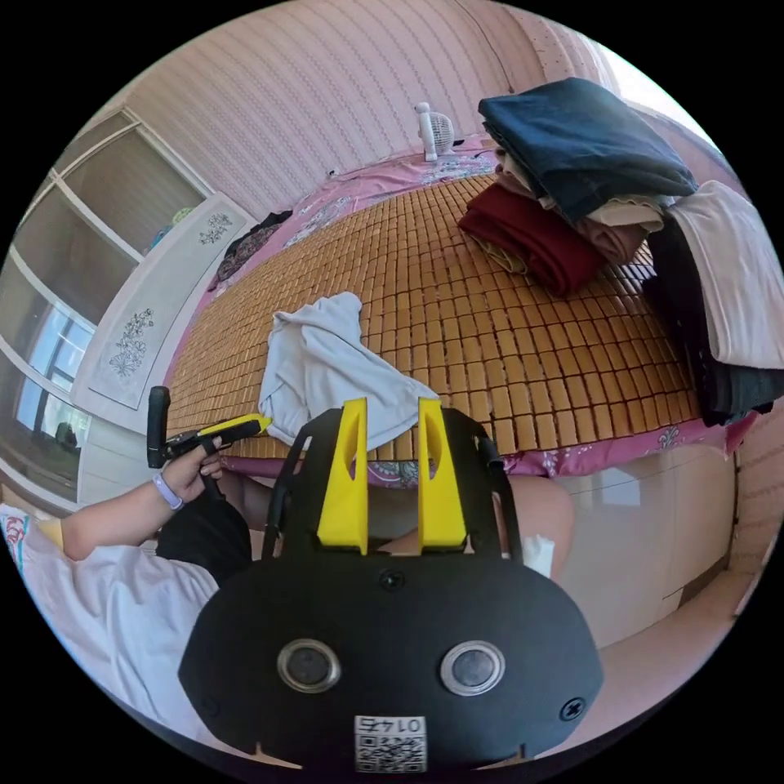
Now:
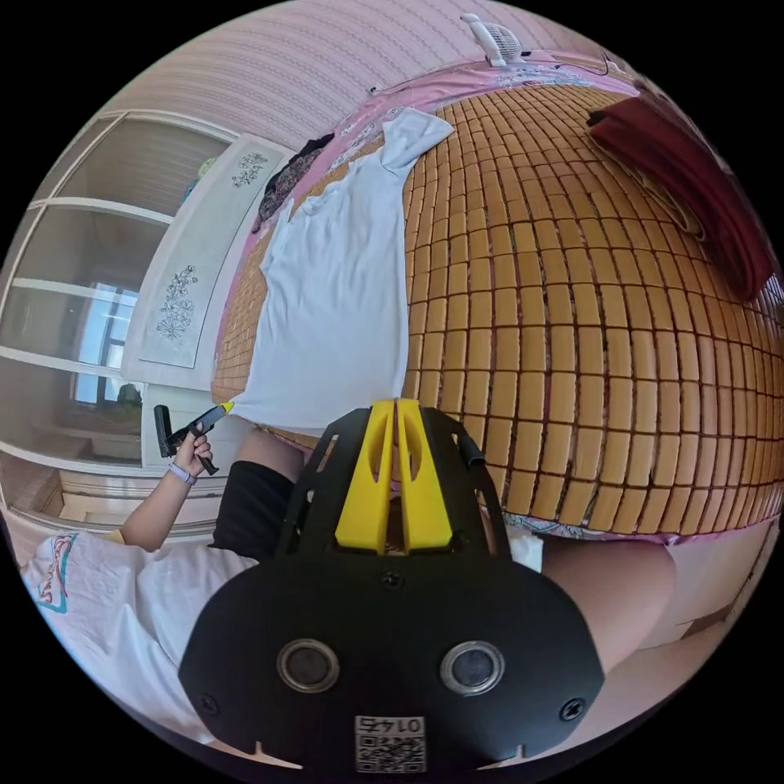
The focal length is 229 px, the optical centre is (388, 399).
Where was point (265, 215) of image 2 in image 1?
[222, 276]
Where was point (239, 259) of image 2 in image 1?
[193, 313]
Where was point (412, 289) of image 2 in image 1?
hidden
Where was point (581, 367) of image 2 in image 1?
[430, 364]
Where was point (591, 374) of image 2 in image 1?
[437, 367]
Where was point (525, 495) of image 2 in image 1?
[407, 444]
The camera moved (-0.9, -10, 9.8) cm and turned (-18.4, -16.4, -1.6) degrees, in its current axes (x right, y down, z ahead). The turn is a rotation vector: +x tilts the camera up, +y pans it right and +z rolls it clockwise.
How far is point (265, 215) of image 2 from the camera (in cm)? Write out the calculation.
Same point in image 1: (222, 276)
Lens distortion: too large to triangulate
Depth by eye ≈ 83.2 cm
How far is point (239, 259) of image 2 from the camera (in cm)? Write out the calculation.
Same point in image 1: (193, 313)
Lens distortion: too large to triangulate
Depth by eye ≈ 95.4 cm
